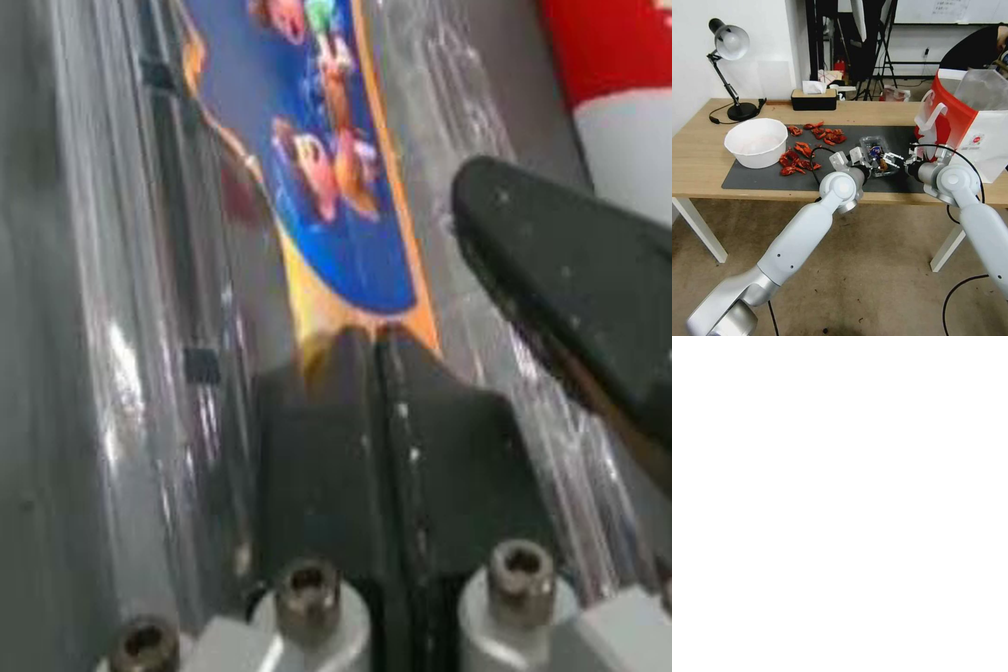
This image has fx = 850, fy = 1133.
> Is it pixel (187, 334) or the lid at (285, 83) that's farther from the camera?
The lid at (285, 83) is farther.
> Can you measure the lid at (285, 83) to pixel (239, 123)?
Close to 1.3 cm.
> Pixel (40, 466): more than 6 cm from the lens or not? Reply YES or NO.
YES
> Less than 20 cm from the camera: is that where pixel (90, 536) is? Reply YES or NO.
YES
> From the camera's point of view, which is nearer: pixel (506, 515) or pixel (239, 123)?
Pixel (506, 515) sits closer.
> Given pixel (143, 296) and pixel (307, 121), return the one closer to the camera.
pixel (143, 296)
> How far apart, point to point, are pixel (40, 466) and pixel (506, 515)?
About 6.1 cm.
> Could you tell me how far apart pixel (307, 121) and pixel (90, 536) really are?
My estimate is 7.3 cm.
